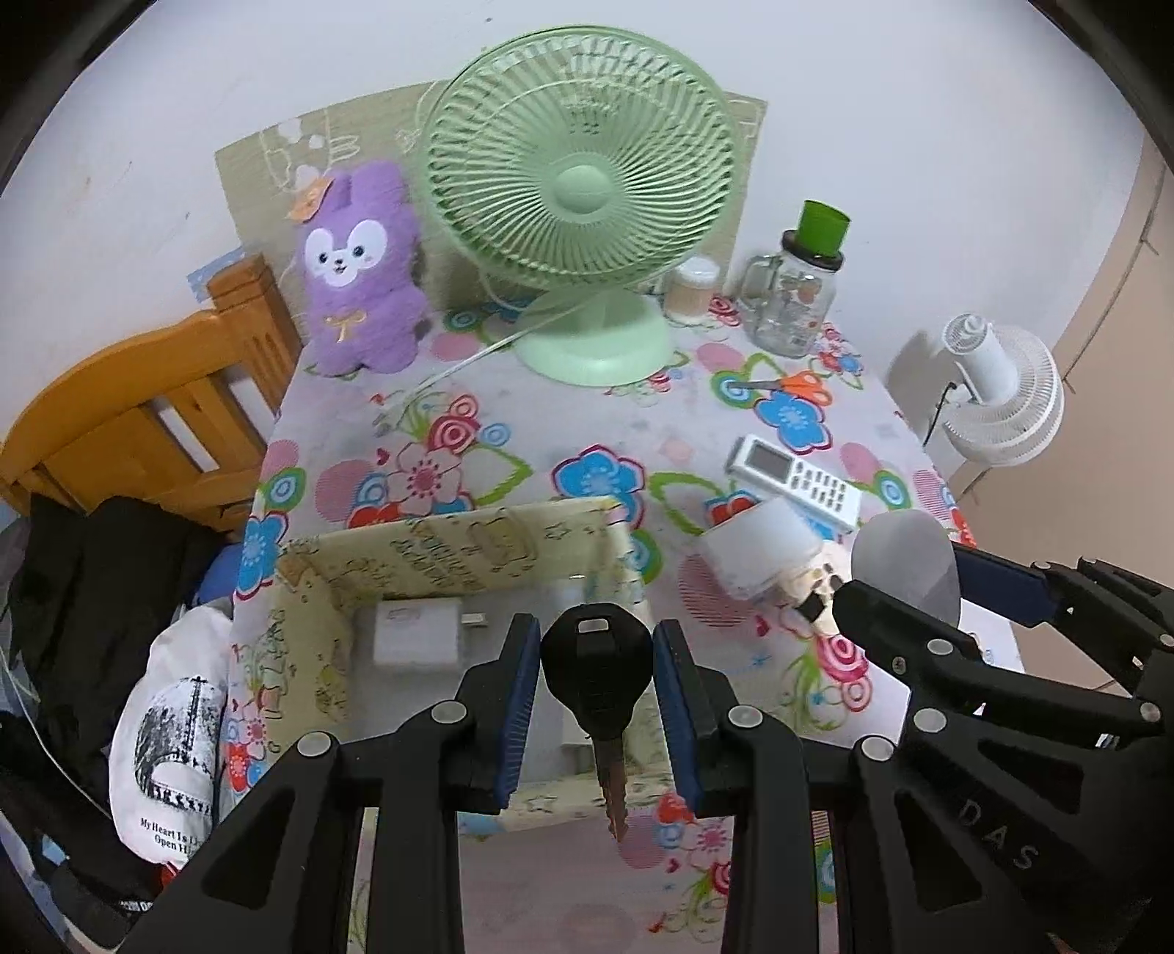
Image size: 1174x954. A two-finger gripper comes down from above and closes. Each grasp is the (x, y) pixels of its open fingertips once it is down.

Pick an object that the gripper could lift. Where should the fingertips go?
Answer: [[723, 517], [781, 599]]

